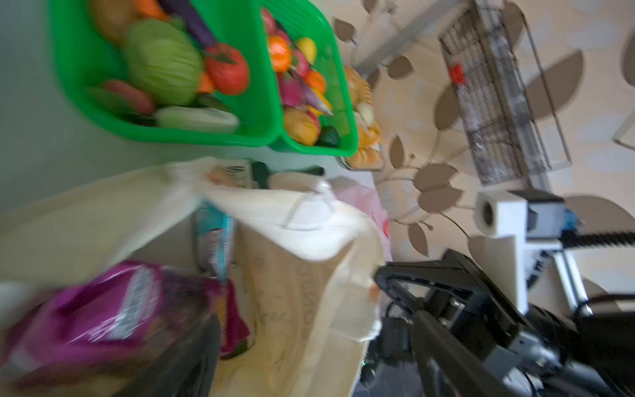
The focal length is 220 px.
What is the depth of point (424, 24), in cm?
67.9
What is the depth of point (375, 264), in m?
0.21
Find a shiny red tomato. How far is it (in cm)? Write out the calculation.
Pixel: (226, 64)
Endpoints: (210, 77), (245, 60)
Apparent span = √((245 − 210)² + (77 − 60)²) = 39 px
Actual span ≈ 6.5 cm
Distance from the camera = focal length × actual span / apparent span = 220 × 6.5 / 39 = 36.7 cm
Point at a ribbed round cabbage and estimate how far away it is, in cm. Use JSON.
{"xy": [164, 60], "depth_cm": 28.4}
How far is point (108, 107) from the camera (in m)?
0.24
